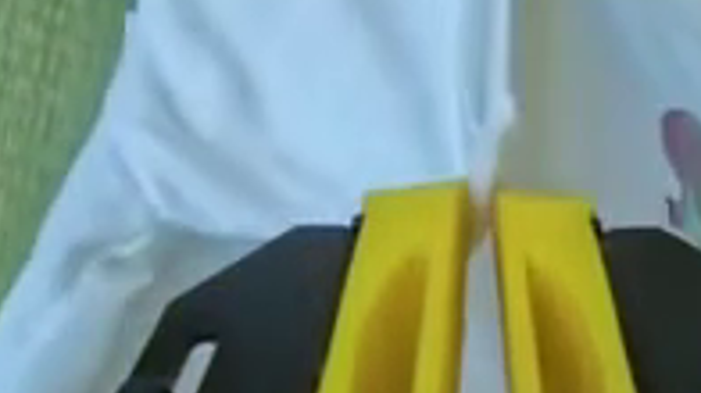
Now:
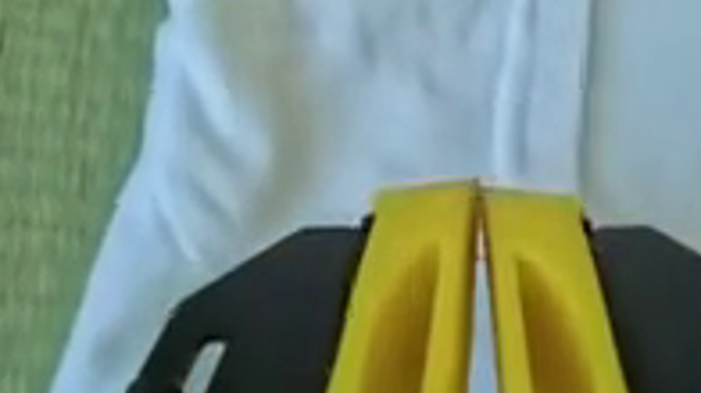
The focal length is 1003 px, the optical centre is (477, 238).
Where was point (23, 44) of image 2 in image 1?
out of view
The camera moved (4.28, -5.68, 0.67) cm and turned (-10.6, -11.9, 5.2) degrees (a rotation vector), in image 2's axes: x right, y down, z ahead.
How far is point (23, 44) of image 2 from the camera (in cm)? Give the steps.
Match in image 1: out of view, so can't triangulate
Estimated depth ~ 27.7 cm
